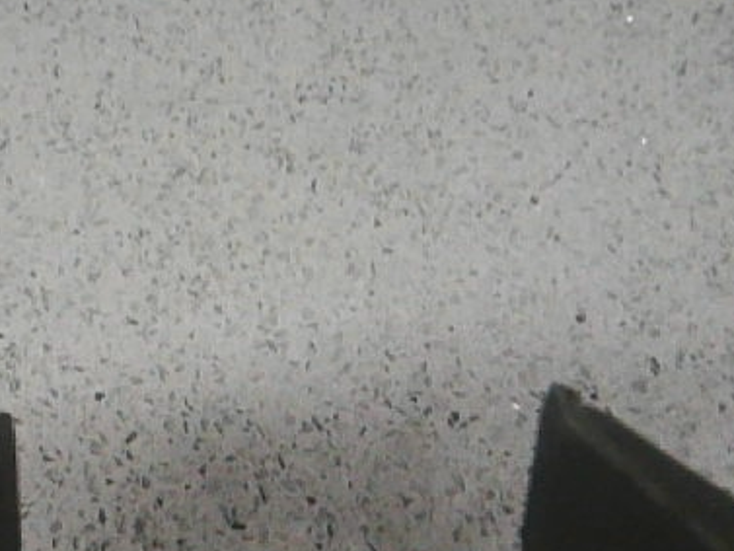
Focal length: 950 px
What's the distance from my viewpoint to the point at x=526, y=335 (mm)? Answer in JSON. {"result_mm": 240}
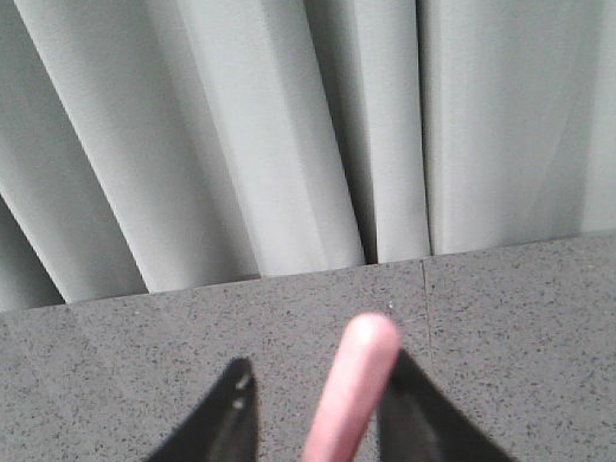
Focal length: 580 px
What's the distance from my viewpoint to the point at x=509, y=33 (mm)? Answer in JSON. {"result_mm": 365}
